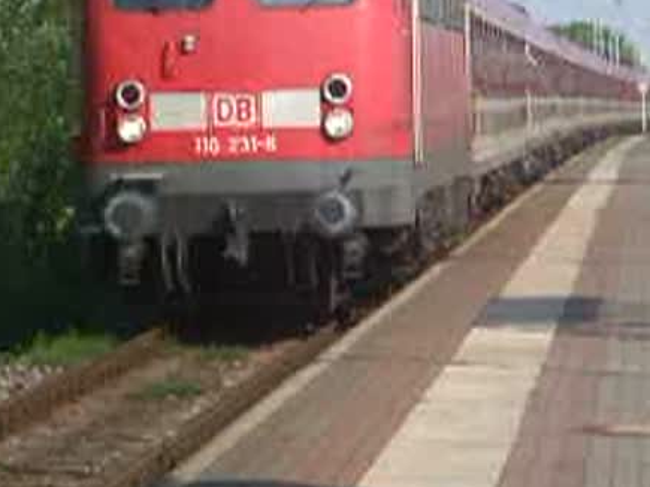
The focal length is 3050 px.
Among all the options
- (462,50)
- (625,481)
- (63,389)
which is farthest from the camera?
(462,50)

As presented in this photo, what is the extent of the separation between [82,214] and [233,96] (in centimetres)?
145

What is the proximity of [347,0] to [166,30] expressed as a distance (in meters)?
1.40

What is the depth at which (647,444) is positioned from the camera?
53.8 ft

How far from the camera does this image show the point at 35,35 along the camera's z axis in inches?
1180

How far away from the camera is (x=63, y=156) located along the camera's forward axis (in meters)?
29.6

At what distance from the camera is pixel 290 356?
73.4ft

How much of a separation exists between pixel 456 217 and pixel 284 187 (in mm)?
8750

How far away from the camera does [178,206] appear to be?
22785mm

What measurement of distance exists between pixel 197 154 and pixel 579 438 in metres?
6.78

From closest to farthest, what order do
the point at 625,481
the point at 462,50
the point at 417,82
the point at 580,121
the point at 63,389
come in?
1. the point at 625,481
2. the point at 63,389
3. the point at 417,82
4. the point at 462,50
5. the point at 580,121

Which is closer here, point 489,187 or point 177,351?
point 177,351

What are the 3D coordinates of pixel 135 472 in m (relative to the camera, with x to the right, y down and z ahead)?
(-0.97, 1.17, 15.60)

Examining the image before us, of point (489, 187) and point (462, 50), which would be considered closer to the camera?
point (462, 50)

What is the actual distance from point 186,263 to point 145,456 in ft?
24.7

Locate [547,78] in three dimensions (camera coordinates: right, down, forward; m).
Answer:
(4.13, -3.07, 56.78)

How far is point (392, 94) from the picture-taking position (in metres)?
23.5

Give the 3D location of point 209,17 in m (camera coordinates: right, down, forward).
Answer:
(-0.87, -1.72, 23.09)

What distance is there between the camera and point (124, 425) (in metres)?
19.2

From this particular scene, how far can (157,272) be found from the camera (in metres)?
23.4

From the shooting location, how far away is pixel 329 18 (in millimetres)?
23159

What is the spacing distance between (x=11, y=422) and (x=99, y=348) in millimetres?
5563

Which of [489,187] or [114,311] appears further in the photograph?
[489,187]
